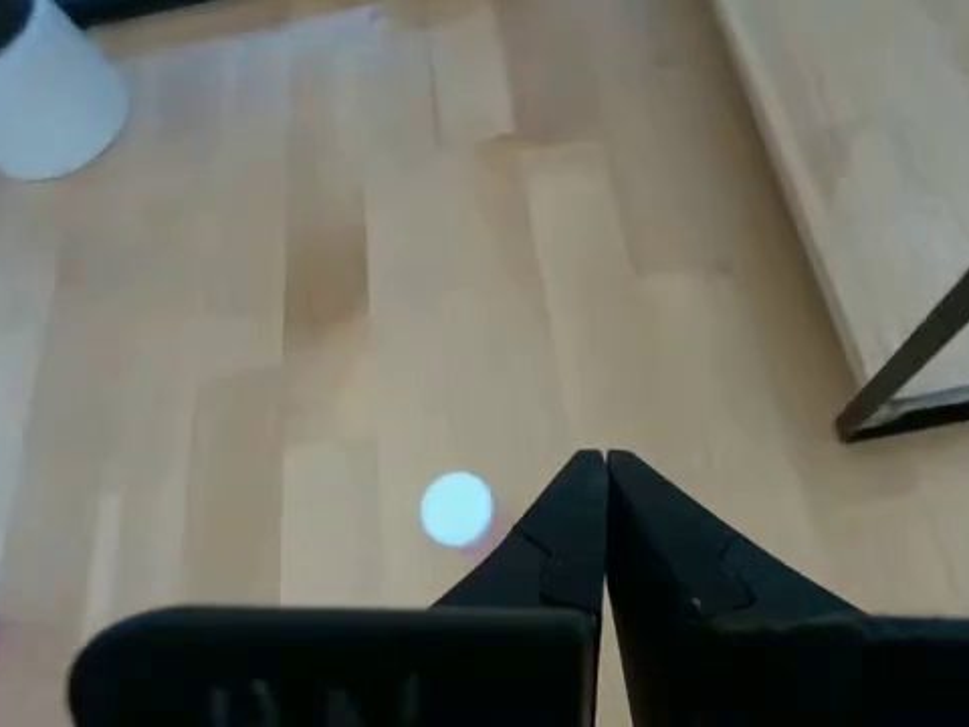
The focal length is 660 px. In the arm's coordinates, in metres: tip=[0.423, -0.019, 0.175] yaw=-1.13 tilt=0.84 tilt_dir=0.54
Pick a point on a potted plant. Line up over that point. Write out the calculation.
Potted plant: pixel (3, 71)
Spot straight below the gripper: (624, 621)
Error right in the picture ≈ -0.326 m
Error up in the picture ≈ 0.284 m
Picture right, in the arm's axes = (cos(yaw), sin(yaw)) = (cos(-1.13), sin(-1.13)) = (0.427, -0.904)
Picture up, in the arm's axes = (-sin(yaw), cos(yaw)) = (0.904, 0.427)
Move = error right * picture right + error up * picture up = -0.326 * (0.427, -0.904) + 0.284 * (0.904, 0.427) = (0.118, 0.416) m
Goal = tip + move = (0.423, -0.019) + (0.118, 0.416) = (0.541, 0.397) m
Distance to move = sqrt(0.118^2 + 0.416^2) = 0.432 m
Lined up before moving (within 0.02 m)? 0.432 >= 0.02, so no
